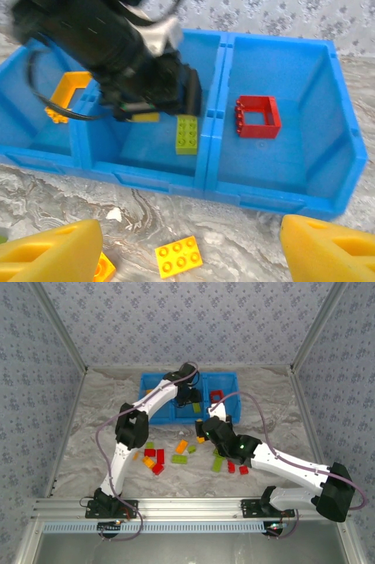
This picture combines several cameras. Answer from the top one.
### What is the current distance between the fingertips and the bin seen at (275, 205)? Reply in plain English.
Estimated at 204 mm.

